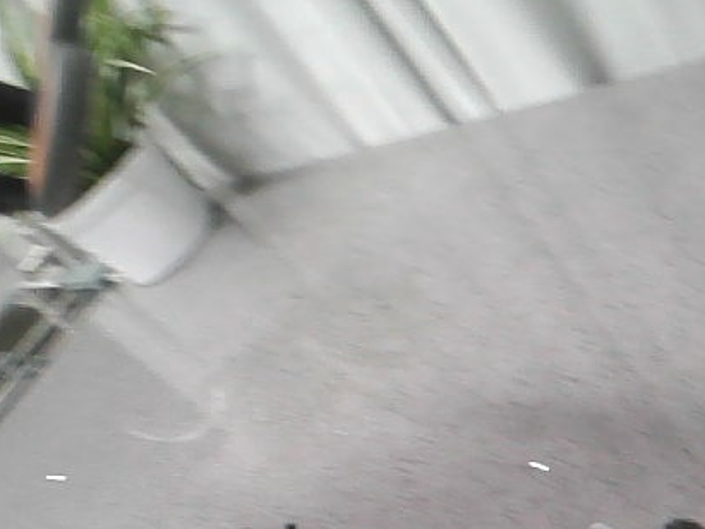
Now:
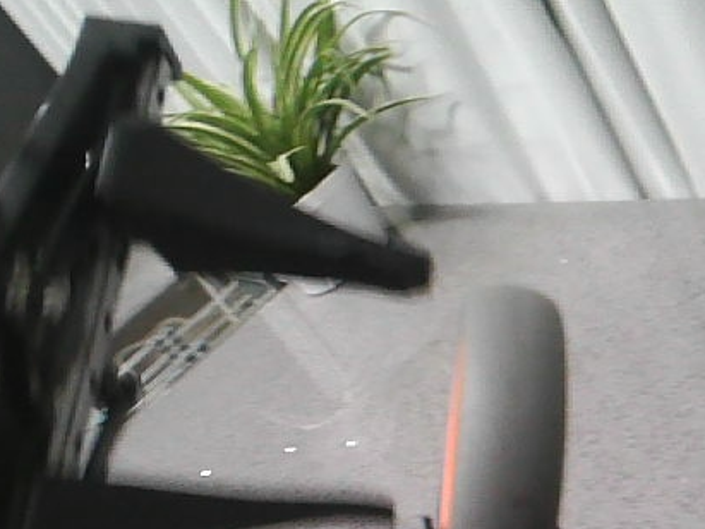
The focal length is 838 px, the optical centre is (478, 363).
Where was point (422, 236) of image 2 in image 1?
[248, 206]
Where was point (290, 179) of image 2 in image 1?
[91, 168]
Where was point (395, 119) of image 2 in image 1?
[193, 86]
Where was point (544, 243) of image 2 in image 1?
[365, 185]
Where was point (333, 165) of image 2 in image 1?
[138, 146]
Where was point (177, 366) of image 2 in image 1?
[9, 391]
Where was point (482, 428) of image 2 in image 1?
moved
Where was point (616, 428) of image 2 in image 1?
[451, 331]
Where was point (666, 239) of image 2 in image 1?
[477, 154]
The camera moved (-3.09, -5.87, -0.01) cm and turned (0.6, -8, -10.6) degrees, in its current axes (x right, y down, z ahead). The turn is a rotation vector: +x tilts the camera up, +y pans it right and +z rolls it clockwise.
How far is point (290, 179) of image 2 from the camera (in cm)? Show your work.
Same point in image 1: (91, 168)
Lens distortion: small
Without the rotation = (91, 168) rotated by (-0.6, 8, 10.6) degrees = (264, 133)
Disparity in y = 133 - 179 = -46 px
Pixels from centre = 133 - 363 = -230 px
Depth = (focal length × move down - pixels from centre × move ahead) / disparity = (838 × (-5.87) - (-230) × (-0.01)) / (-46) = (-4919.06 - 2.3) / (-46) = -4921.36 / (-46) = 107.0 cm
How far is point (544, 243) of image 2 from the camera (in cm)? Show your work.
Same point in image 1: (365, 185)
Lens distortion: small
Without the rotation = (365, 185) rotated by (-0.6, 8, 10.6) degrees = (516, 188)
Disparity in y = 188 - 243 = -55 px
Pixels from centre = 188 - 363 = -175 px
Depth = (focal length × move down - pixels from centre × move ahead) / disparity = (838 × (-5.87) - (-175) × (-0.01)) / (-55) = (-4919.06 - 1.75) / (-55) = -4920.81 / (-55) = 89.5 cm
